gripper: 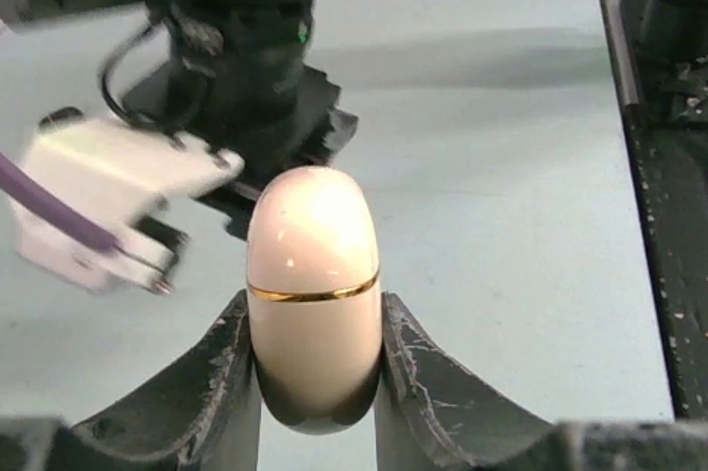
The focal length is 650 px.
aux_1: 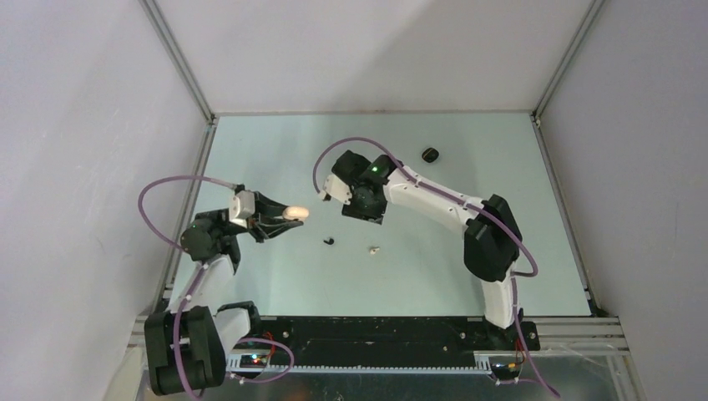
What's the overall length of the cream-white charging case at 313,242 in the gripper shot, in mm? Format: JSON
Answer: {"result_mm": 45}
